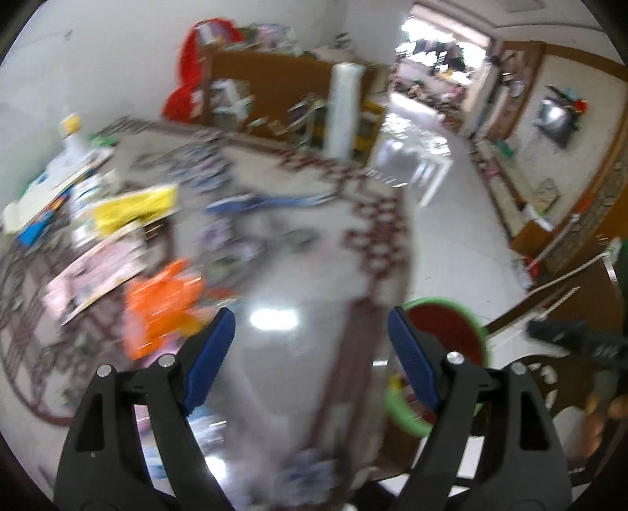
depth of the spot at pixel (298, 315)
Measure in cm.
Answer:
I'd estimate 25.9 cm.
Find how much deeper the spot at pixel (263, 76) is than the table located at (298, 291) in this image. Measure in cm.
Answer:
About 15.6 cm.
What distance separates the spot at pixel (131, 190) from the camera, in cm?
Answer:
Roughly 33.7 cm.
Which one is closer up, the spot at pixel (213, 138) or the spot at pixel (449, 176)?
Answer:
The nearer one is the spot at pixel (213, 138).
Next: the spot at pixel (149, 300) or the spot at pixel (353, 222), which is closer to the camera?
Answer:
The spot at pixel (149, 300) is the nearer one.
